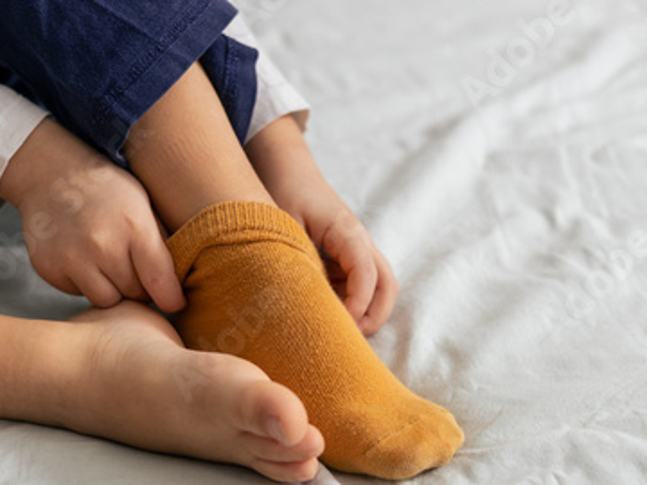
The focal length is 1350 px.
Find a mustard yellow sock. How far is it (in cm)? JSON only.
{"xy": [301, 338], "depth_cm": 58.3}
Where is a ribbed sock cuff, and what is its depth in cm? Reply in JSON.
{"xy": [236, 232], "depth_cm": 59.7}
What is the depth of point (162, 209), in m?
0.629
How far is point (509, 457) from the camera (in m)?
0.558
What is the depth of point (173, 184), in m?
0.619
